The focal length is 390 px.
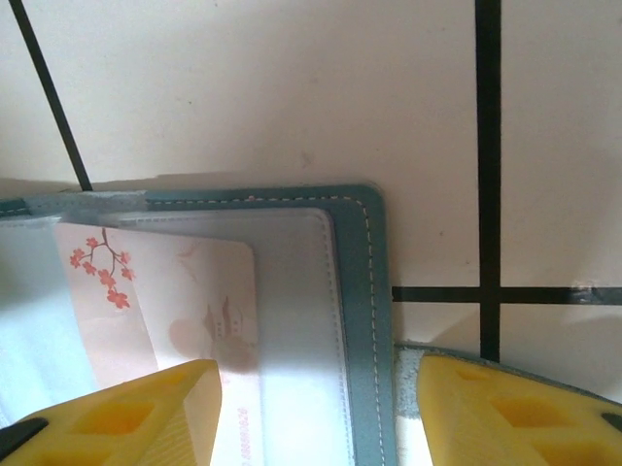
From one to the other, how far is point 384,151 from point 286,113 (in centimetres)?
2.2

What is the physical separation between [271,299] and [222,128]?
4.2cm

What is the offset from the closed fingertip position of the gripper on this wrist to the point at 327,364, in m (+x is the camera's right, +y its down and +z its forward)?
(0.002, -0.002, 0.004)

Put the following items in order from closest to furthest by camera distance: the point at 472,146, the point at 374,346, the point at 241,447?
the point at 472,146 → the point at 374,346 → the point at 241,447

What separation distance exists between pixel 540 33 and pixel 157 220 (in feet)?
0.291

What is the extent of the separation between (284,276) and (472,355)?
47 millimetres

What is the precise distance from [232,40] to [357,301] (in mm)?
61

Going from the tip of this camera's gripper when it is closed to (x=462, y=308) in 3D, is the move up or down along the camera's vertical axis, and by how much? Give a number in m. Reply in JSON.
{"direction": "up", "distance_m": 0.019}

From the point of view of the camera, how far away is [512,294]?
0.259 ft

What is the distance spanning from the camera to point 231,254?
0.093 meters

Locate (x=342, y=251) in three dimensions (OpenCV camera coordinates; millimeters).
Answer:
(7, 3, 85)

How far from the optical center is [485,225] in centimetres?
7.5

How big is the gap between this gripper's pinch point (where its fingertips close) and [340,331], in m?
0.013

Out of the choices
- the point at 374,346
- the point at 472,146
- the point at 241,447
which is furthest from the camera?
the point at 241,447

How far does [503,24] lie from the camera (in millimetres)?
62

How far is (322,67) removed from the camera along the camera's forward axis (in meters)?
0.073

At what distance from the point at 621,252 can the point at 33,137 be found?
0.457ft

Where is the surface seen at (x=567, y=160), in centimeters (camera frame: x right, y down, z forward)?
(4.5, -1.3, 6.7)

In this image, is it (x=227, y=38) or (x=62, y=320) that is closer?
(x=227, y=38)

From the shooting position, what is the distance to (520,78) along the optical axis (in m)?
0.064

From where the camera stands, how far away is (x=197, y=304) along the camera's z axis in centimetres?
10.0

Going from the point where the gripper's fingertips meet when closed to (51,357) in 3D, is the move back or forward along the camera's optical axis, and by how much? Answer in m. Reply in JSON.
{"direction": "forward", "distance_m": 0.034}

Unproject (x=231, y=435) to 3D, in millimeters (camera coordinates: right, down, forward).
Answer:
(-24, 60, 115)

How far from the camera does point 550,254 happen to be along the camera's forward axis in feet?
0.241

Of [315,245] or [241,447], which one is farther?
[241,447]

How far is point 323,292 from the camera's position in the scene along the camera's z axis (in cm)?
8.9
